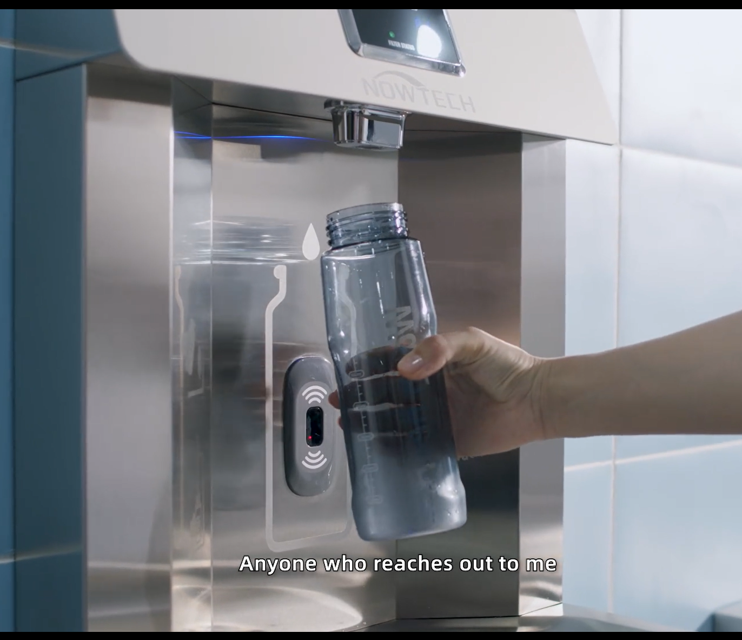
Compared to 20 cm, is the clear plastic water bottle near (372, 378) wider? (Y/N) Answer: N
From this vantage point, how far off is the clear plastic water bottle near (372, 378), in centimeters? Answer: 92.0 cm
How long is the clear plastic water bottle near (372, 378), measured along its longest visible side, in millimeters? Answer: 225 mm
